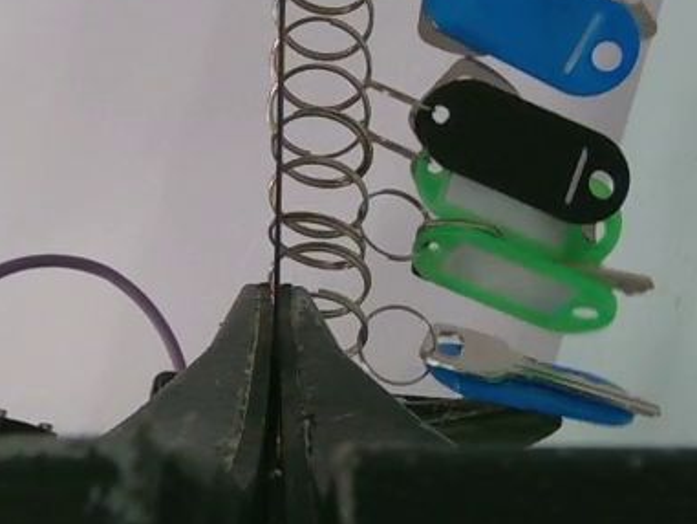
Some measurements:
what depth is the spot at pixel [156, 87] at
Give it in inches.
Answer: 31.9
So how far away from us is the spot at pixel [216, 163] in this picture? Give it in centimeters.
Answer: 82.7
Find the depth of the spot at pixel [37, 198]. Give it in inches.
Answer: 31.2
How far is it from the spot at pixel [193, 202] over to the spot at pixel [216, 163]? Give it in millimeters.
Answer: 48
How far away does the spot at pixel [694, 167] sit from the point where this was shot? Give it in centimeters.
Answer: 69.8
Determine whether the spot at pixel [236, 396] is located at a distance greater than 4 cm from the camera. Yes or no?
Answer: Yes
